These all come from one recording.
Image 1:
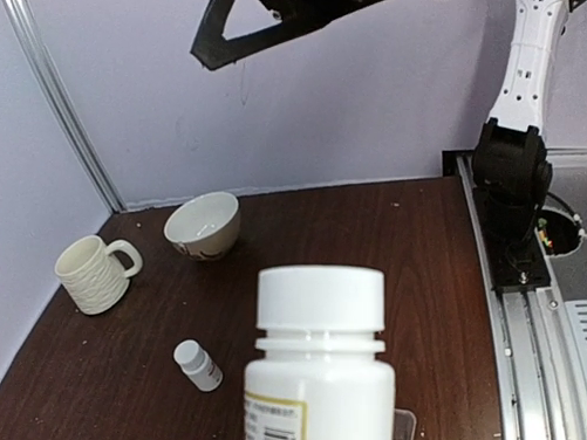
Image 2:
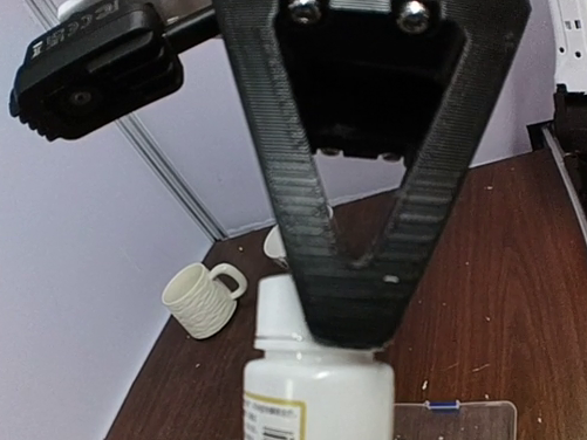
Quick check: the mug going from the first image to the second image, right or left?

right

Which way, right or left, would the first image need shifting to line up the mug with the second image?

right

